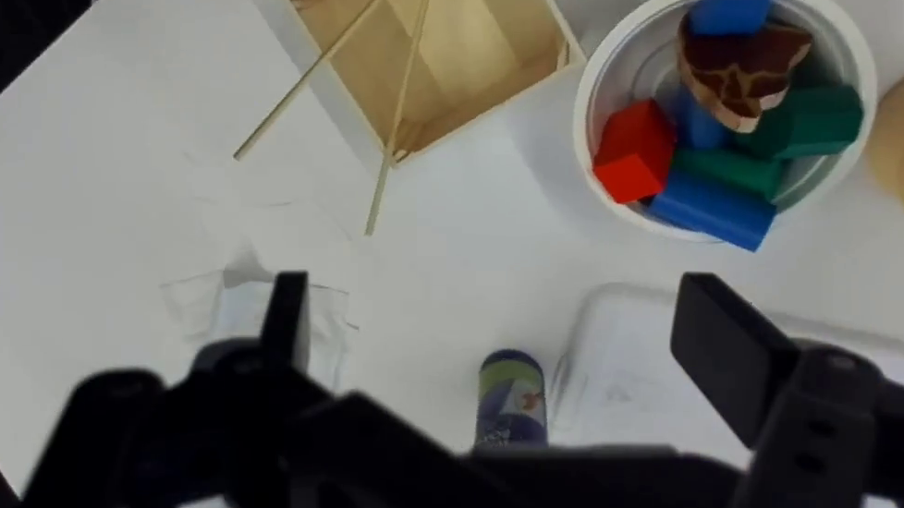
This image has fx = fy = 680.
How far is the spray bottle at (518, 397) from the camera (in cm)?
49.0
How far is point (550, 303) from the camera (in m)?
0.512
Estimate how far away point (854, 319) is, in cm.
46.8
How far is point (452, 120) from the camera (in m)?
0.430
